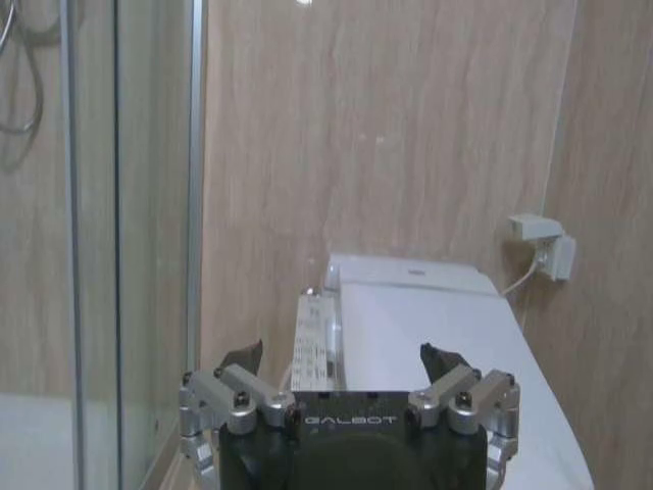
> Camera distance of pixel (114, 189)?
59.7 cm.
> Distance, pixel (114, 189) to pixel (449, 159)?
86.7 cm.
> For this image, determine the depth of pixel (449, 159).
100.8 cm.
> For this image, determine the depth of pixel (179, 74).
87.1 cm.
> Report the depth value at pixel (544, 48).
99.1 cm.
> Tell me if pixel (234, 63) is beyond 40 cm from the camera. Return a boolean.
True
